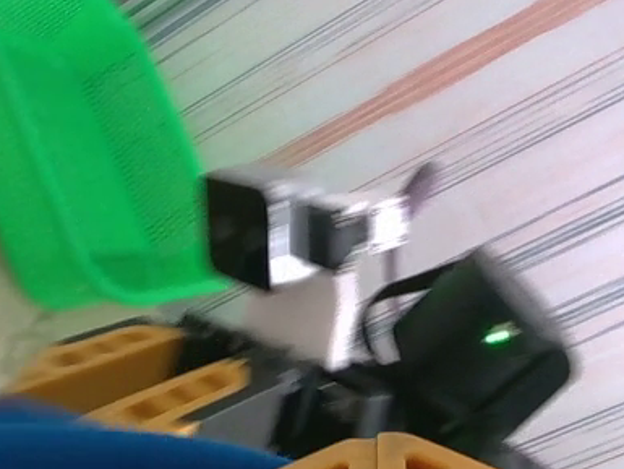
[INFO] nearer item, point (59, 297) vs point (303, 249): Point (303, 249)
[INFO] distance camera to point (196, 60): 80.3 centimetres
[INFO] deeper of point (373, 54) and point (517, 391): Point (373, 54)
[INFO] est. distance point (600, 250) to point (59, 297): 52.6 centimetres
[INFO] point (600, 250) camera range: 63.8 centimetres
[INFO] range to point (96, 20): 75.0 centimetres
